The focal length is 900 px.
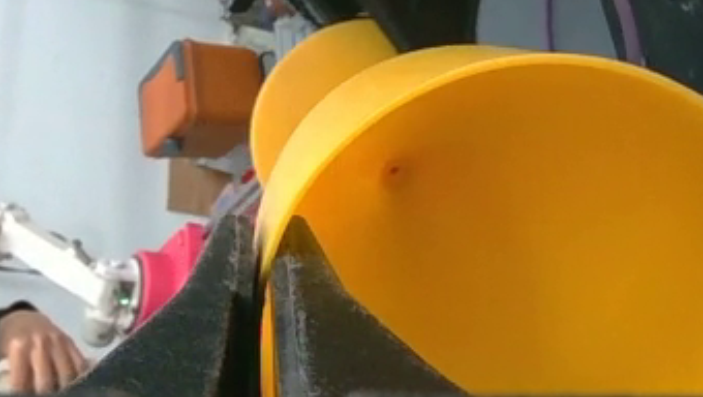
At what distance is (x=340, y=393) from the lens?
0.077 metres

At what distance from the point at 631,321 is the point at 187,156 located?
146.4cm

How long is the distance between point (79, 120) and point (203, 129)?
1318mm

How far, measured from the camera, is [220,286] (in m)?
0.105

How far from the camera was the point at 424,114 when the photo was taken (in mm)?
171

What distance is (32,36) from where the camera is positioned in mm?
2688

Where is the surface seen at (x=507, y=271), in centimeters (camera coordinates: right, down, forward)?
(2.9, 1.4, 17.6)

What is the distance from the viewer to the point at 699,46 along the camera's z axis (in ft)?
1.730

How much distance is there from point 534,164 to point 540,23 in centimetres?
50.9

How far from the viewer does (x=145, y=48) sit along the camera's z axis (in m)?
2.872

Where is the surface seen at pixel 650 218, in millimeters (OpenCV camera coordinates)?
(50, 3, 158)

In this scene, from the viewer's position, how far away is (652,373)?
0.162 meters

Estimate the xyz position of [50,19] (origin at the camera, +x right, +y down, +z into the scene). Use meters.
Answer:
(-0.952, -0.564, 2.735)

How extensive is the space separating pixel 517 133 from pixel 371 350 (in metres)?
0.085

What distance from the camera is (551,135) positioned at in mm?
161

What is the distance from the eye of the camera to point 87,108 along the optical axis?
270.7 cm

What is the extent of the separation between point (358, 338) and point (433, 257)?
0.089 m
